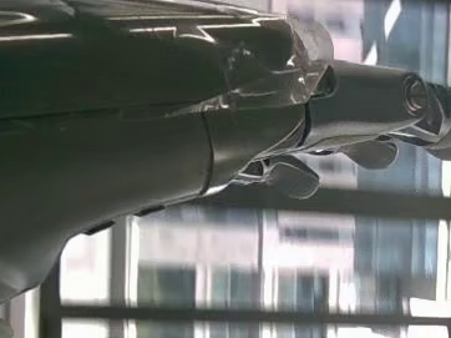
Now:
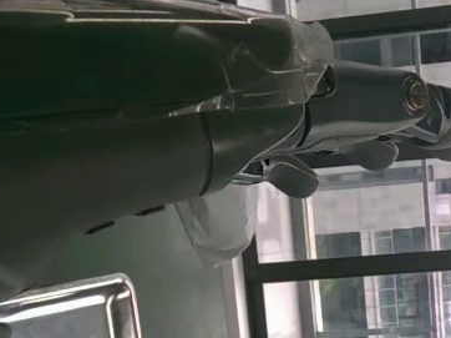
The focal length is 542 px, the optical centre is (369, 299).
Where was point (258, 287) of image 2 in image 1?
[56, 322]
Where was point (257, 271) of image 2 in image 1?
[56, 305]
